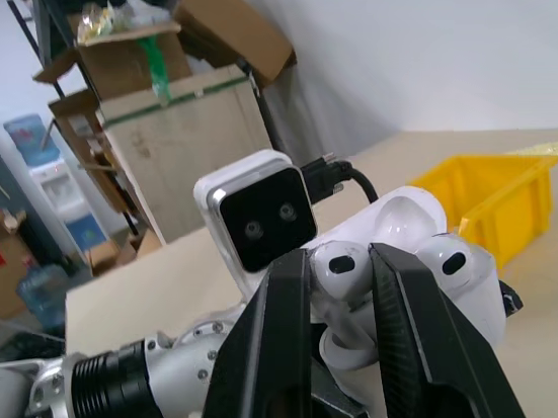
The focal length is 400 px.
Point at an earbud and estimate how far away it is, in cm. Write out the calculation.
Position in the image: (444, 252)
Opposite edges: (432, 237), (466, 282)
Span in the image = sqrt((466 - 432)^2 + (282 - 237)^2) = 56 px
Actual span ≈ 1.5 cm
Depth = focal length * actual span / span in the image = 400 * 1.5 / 56 = 10.7 cm
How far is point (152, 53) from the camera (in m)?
1.011
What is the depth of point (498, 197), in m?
0.353
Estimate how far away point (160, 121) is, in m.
1.027
